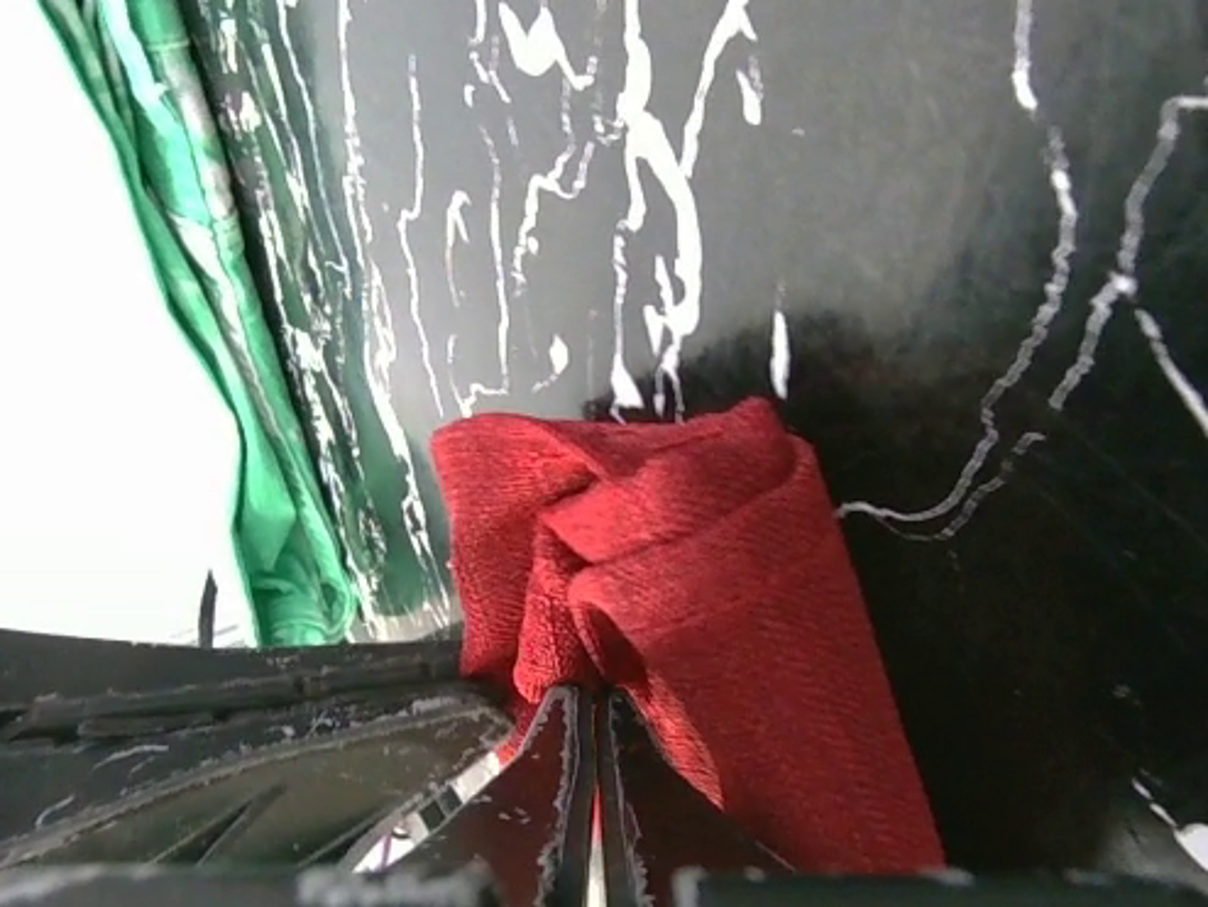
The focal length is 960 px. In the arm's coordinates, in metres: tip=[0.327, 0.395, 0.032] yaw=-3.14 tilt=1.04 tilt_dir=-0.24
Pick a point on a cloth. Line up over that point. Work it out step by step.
Cloth: at (659, 561)
Going straight down, the gripper lands at: (704, 647)
Gap right in the image ≈ 0.025 m, after correcting for the viewing angle (in raw pixels, the point is left of the landing spot)
Gap up in the image ≈ 0.045 m
Image right, in the arm's axes = (cos(yaw), sin(yaw)) = (cos(-3.14), sin(-3.14)) = (-1.000, -0.002)
Image up, in the arm's axes = (-sin(yaw), cos(yaw)) = (0.002, -1.000)
Move = gap right · image right + gap up · image up = 0.025 · (-1.000, -0.002) + 0.045 · (0.002, -1.000) = (-0.025, -0.045) m
Target = tip + move = (0.327, 0.395) + (-0.025, -0.045) = (0.302, 0.350) m
Distance to move = √((-0.025)² + (-0.045)²) = 0.051 m
Already lined up (within 0.02 m)? 0.051 ≥ 0.02, so no
